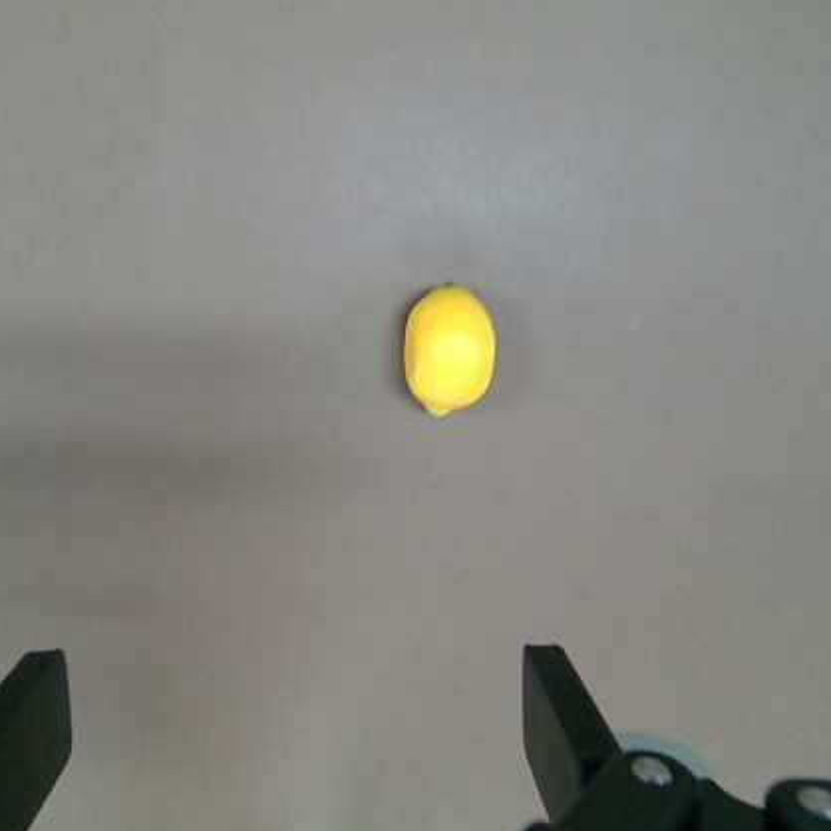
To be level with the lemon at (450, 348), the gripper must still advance 13.8in.
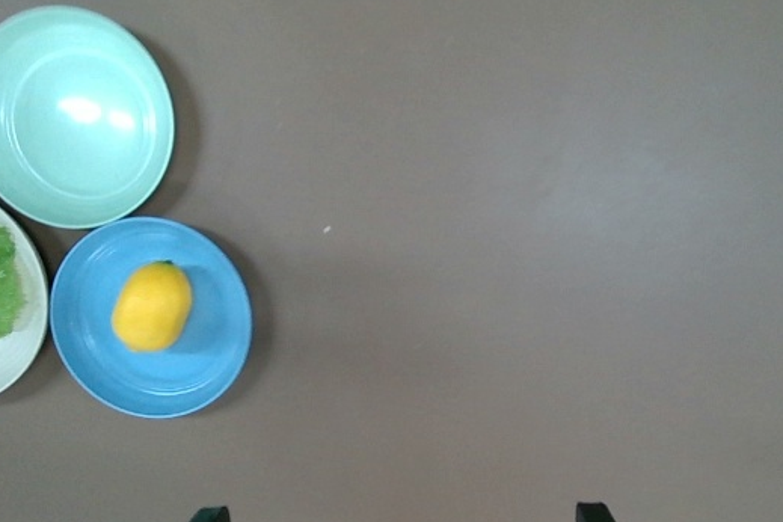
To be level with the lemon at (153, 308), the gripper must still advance 14.4in.
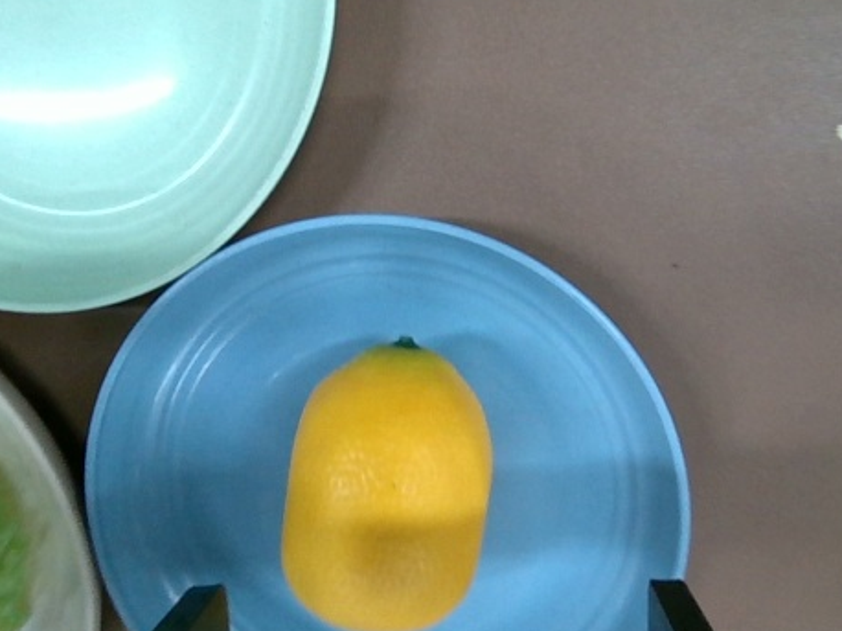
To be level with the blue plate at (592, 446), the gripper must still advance 2.9in.
